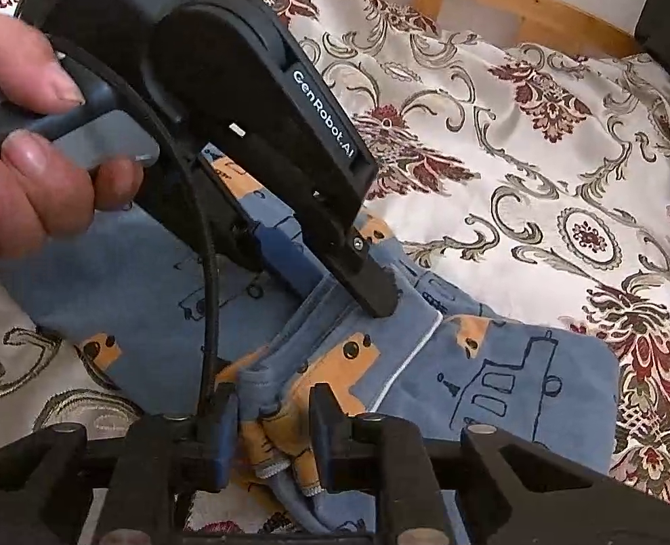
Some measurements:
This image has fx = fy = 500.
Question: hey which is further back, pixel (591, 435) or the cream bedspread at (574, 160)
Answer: That would be the cream bedspread at (574, 160).

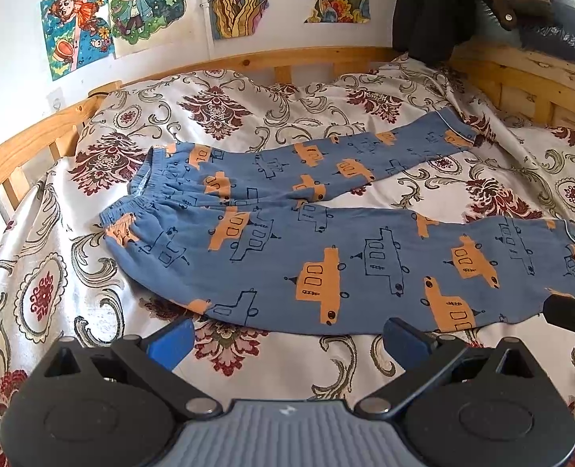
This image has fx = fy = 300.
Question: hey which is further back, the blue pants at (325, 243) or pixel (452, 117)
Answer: That would be pixel (452, 117).

